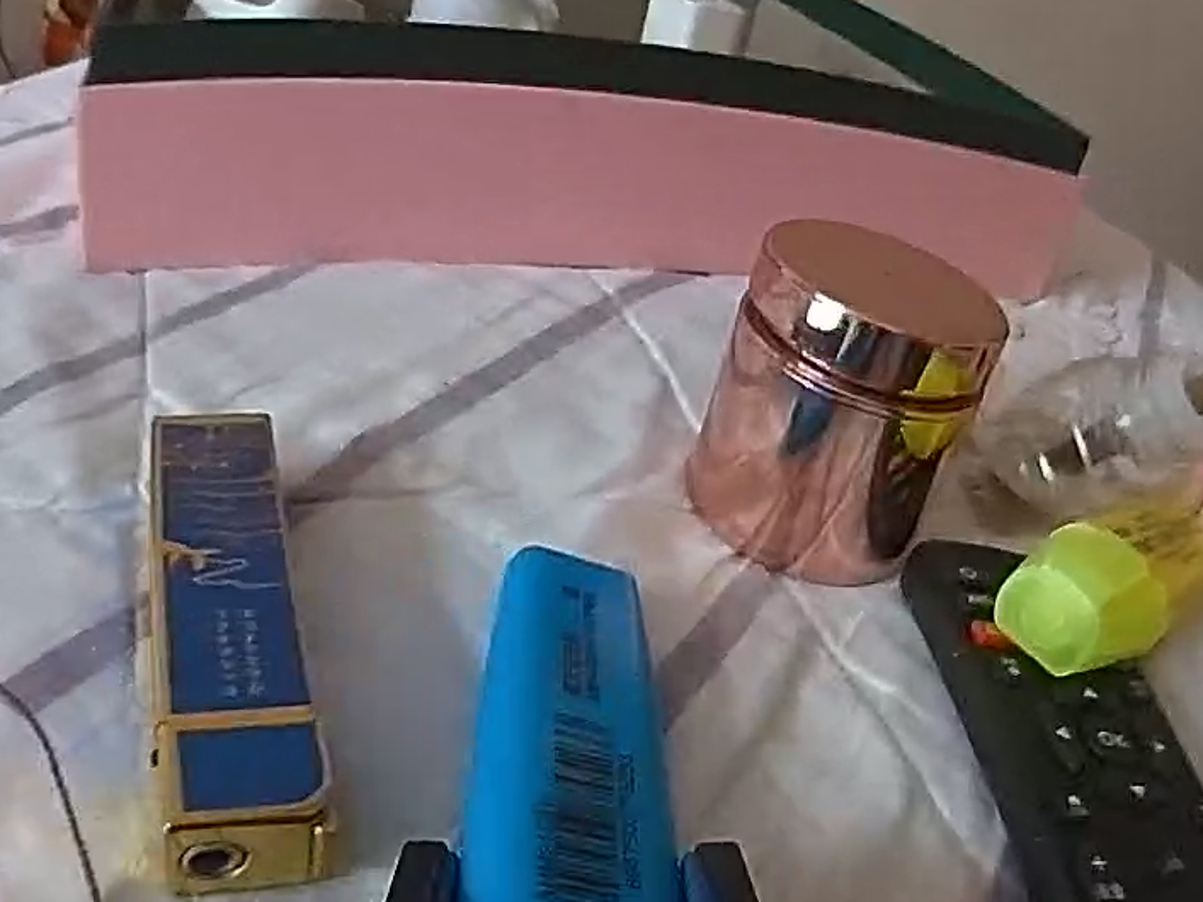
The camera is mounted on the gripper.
In this photo, the way the black remote near 1132,833 must go, left or right, to reach the blue box near 570,799 is left.
Sliding the blue box near 570,799 over to the pink open box near 570,203 would move it in the image in this vertical direction: up.
toward the pink open box near 570,203, the camera-relative depth direction for the blue-and-gold box near 230,645: farther
The side of the image the rose-gold jar near 843,424 must move toward to reach the black remote near 1132,833 is the right.
